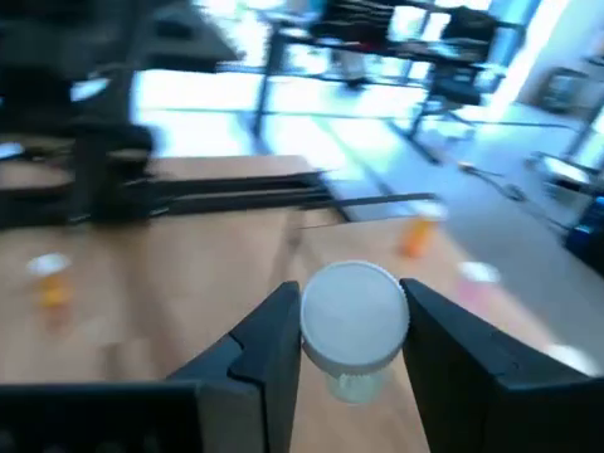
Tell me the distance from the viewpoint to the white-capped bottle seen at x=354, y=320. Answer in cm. 9.3 centimeters
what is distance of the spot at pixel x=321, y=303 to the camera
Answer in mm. 95 millimeters
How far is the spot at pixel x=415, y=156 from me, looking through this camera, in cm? 321.4 centimeters
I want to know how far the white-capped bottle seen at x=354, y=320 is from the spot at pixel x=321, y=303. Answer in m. 0.008 meters
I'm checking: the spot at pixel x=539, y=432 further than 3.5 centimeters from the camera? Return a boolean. true
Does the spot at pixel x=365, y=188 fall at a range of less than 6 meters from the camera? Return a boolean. true
